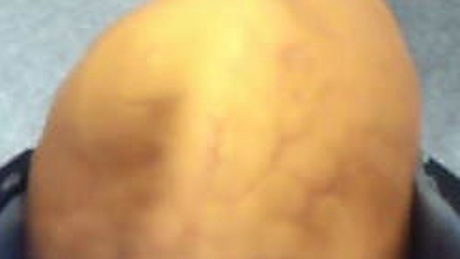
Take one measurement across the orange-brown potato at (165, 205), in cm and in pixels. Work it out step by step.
Real size ≈ 5.1 cm
Endpoints: (27, 205), (410, 205)
Size in the image = 410 - 27 = 383 px
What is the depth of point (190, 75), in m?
0.099
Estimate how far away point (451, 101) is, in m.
0.246
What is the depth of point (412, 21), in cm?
24.9
